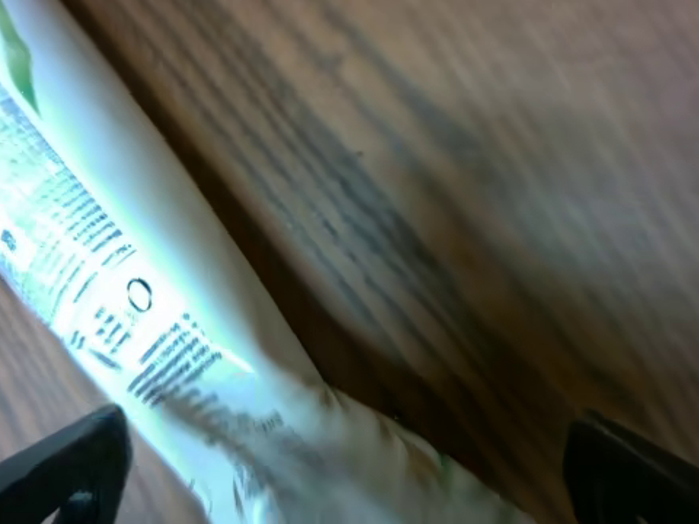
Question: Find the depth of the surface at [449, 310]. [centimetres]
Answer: Approx. 11.9 centimetres.

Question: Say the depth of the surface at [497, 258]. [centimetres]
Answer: Approx. 11.7 centimetres.

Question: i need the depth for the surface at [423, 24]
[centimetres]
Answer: Approx. 11.5 centimetres.

